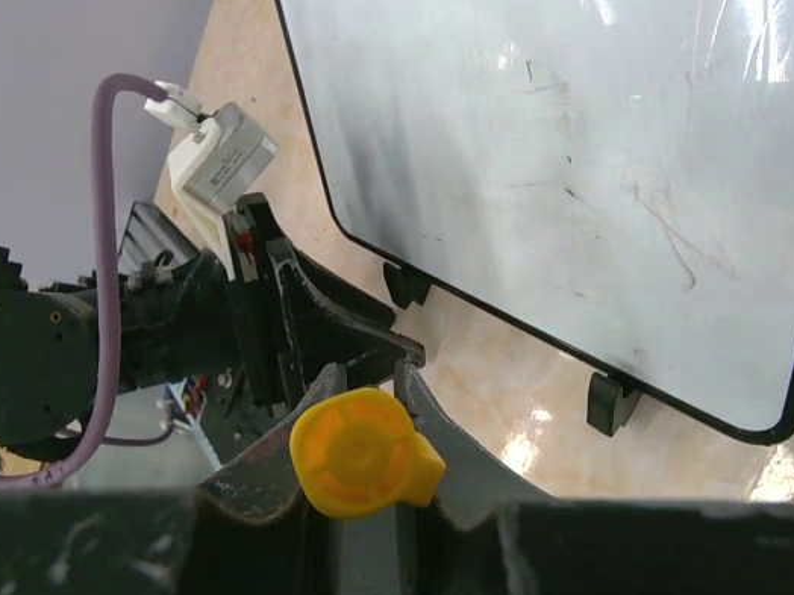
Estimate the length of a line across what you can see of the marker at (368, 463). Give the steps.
Actual span ≈ 1.6 cm
Endpoints: (355, 389), (377, 511)
Span in the image = √((377 - 355)² + (511 - 389)²) = 124 px
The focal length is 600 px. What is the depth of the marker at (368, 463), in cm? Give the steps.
Distance = focal length · actual span / span in the image = 600 · 1.6 / 124 = 7.7 cm
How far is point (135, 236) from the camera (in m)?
0.778
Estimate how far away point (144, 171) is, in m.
0.795
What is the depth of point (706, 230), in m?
0.207
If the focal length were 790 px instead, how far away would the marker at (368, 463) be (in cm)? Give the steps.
Distance = focal length · actual span / span in the image = 790 · 1.6 / 124 = 10.2 cm
